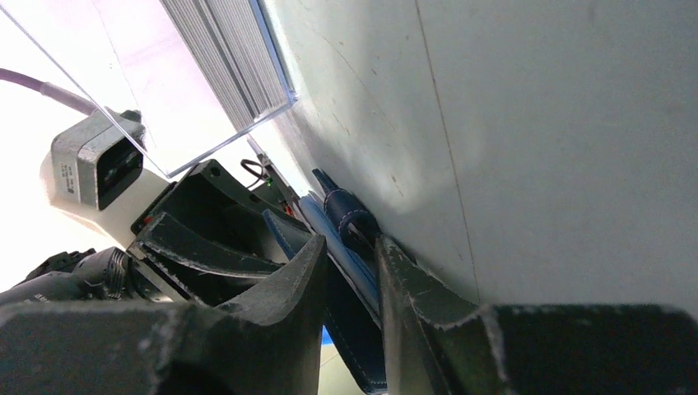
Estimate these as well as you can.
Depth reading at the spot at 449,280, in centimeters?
Depth: 11.0 cm.
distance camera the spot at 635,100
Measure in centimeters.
Roughly 3.4 cm.
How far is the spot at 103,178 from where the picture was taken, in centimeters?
I'd estimate 18.7 cm.
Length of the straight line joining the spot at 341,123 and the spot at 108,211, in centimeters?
15.8 cm or so.
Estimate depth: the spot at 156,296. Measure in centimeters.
It's roughly 23.9 cm from the lens.
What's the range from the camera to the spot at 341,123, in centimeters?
It's 12.1 cm away.
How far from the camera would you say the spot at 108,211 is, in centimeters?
It's about 19.8 cm away.
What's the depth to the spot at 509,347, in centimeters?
I'd say 3.2 cm.
